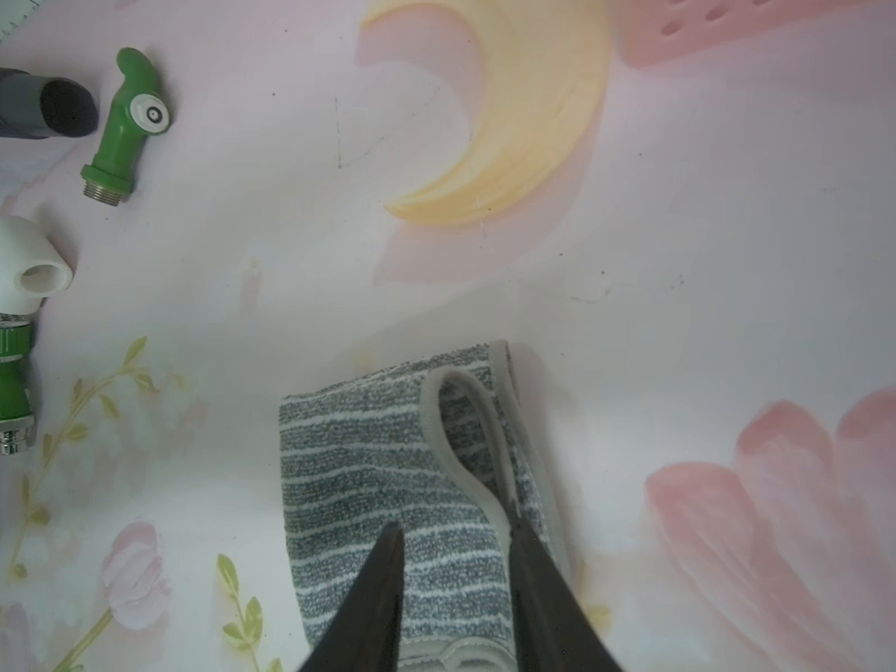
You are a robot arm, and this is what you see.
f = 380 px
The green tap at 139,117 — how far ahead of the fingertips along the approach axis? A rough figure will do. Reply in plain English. The approach depth from the fingertips to the green tap at 139,117 is about 24cm.
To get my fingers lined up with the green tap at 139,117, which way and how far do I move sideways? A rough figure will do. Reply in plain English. In the left-right direction, the green tap at 139,117 is displaced from the claw by 23cm left.
